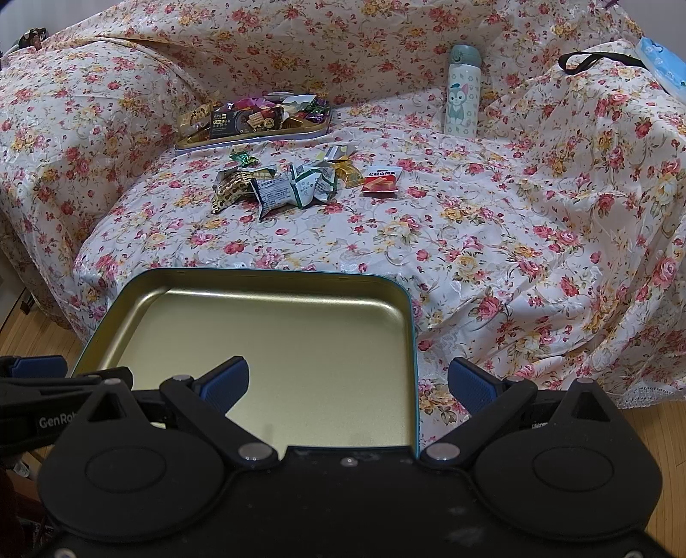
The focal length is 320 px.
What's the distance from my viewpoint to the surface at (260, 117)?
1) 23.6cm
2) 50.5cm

2

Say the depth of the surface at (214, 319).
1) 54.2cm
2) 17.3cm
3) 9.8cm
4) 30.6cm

4

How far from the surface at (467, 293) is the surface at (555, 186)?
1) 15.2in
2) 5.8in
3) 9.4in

3

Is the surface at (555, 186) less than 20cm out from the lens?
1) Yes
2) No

2

